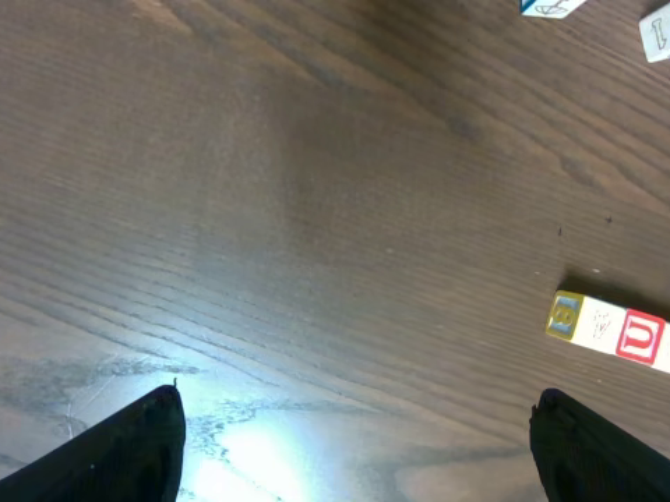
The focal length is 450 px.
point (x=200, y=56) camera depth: 10.3 inches.
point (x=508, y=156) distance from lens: 11.3 inches.
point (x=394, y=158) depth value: 10.9 inches.
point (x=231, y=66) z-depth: 10.4 inches.
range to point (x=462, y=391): 11.3 inches.
